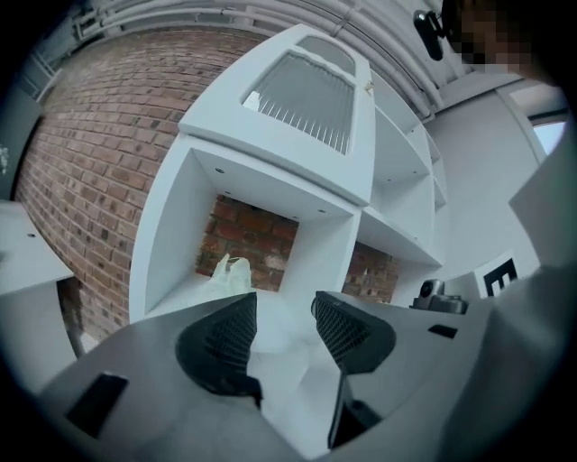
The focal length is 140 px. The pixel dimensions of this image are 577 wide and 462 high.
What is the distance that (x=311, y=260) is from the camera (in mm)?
290

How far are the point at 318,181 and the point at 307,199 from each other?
0.037 metres

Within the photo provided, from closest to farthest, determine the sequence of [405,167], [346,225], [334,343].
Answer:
[334,343] → [346,225] → [405,167]

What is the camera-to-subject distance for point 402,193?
1.612 ft

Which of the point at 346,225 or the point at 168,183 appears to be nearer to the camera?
the point at 168,183

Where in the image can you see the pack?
(230, 273)

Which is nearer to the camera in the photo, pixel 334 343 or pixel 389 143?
pixel 334 343

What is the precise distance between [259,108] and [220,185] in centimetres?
17.1

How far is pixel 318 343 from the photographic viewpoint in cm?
18.2

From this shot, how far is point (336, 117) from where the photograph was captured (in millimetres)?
199

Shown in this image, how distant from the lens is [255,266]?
47.0 cm

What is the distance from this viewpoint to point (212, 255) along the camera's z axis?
16.56 inches

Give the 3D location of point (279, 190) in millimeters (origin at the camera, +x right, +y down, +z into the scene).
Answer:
(-13, -60, 210)

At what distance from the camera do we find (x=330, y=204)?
203 millimetres

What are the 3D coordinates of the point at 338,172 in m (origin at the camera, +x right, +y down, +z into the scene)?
(0.074, -0.082, 0.184)

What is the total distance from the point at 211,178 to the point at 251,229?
10.09 inches

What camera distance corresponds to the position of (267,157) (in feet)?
0.528

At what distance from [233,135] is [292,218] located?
28.6 cm
